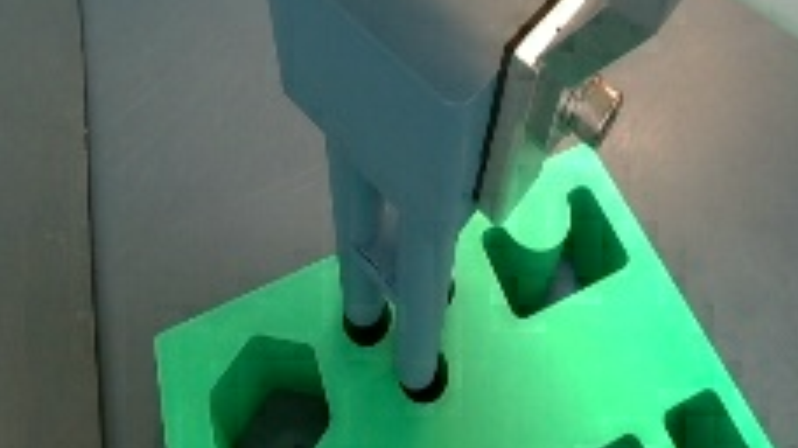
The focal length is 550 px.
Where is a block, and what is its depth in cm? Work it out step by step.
Location: (589, 411)
Opposite edges: (162, 393), (740, 393)
Apparent size = 740 - 162 = 578 px
Actual size: about 24.7 cm
Depth = focal length * actual size / apparent size = 550 * 24.7 / 578 = 23.5 cm
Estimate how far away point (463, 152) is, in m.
0.122
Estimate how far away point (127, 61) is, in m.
0.404
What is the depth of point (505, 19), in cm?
12.1
